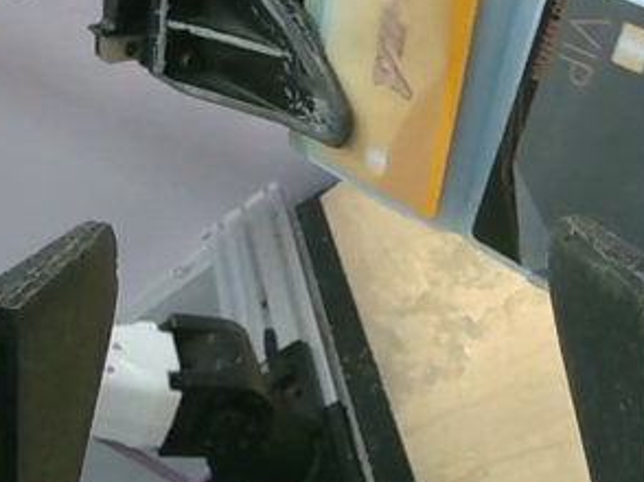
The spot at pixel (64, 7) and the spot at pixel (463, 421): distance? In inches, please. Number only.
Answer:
17.5
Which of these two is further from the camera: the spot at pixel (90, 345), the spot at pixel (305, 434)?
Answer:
spot at pixel (305, 434)
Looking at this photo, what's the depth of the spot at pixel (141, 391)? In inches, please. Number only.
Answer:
20.5
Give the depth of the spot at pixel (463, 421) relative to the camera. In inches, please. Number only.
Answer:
23.1
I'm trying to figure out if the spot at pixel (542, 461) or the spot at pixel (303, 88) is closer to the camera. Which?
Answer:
spot at pixel (303, 88)
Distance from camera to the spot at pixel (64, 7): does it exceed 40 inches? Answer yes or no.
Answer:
no
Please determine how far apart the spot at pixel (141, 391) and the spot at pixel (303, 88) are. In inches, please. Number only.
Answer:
11.6
